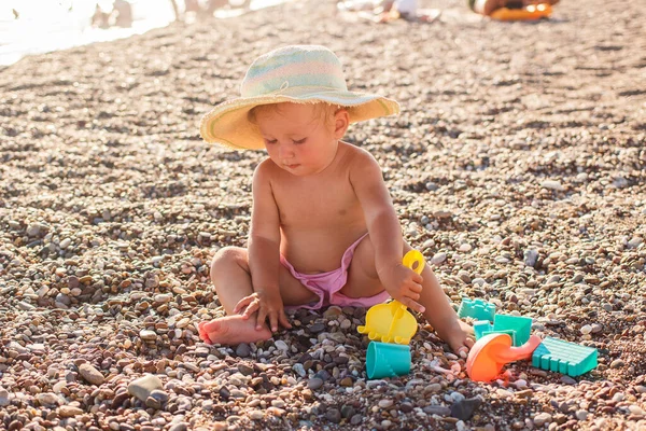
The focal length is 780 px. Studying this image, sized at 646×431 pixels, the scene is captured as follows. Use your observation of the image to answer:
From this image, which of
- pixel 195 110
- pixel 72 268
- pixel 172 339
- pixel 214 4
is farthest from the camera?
pixel 214 4

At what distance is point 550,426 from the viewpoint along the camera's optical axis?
2.26 meters

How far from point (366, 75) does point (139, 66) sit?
7.60 feet

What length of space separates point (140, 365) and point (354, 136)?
3.23 metres

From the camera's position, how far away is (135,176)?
4.71 m

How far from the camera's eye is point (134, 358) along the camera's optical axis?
2.73 meters

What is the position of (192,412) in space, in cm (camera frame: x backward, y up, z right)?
(-235, -59, -39)

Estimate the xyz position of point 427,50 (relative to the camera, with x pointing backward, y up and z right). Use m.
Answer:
(-8.77, 1.86, 1.18)

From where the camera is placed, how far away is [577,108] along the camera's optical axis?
5.94 meters

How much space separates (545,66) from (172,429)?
628cm

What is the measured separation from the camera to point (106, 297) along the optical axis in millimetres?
3287

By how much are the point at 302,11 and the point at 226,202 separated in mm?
8742

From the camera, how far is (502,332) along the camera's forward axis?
2674 mm

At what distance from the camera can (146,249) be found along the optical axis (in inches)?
145

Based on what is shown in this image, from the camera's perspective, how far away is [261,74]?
2.84 meters

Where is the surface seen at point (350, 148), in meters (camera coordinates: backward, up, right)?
(-3.06, 0.26, 0.11)

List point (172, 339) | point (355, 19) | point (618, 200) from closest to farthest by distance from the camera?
point (172, 339) < point (618, 200) < point (355, 19)

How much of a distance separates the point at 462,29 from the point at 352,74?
324 centimetres

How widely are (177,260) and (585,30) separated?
7514mm

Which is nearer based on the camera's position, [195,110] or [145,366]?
[145,366]

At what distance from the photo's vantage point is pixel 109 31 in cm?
1109

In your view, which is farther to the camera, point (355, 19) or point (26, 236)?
point (355, 19)

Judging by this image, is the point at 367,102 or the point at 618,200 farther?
the point at 618,200
